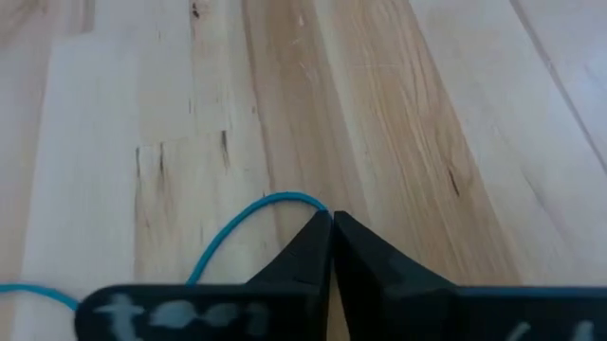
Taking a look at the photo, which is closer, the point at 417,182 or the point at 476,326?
the point at 476,326

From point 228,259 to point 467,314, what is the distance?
8.2 centimetres

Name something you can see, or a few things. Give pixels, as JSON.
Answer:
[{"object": "band", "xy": [219, 238]}]

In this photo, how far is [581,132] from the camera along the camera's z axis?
4.14 inches

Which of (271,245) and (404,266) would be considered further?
(271,245)

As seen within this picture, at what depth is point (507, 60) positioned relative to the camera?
0.384ft

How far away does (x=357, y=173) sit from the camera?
0.356 ft

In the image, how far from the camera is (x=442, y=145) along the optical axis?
0.109 metres

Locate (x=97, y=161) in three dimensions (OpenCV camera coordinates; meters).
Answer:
(-0.080, -0.005, 0.117)

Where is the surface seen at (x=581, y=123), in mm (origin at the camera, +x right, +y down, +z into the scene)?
(96, -17, 106)

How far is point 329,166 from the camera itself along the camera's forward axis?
11.0cm

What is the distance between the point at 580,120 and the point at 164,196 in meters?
0.150

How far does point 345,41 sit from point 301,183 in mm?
63

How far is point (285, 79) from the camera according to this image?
0.401ft

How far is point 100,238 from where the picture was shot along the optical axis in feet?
0.356

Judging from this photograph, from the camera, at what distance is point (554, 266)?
0.095 m
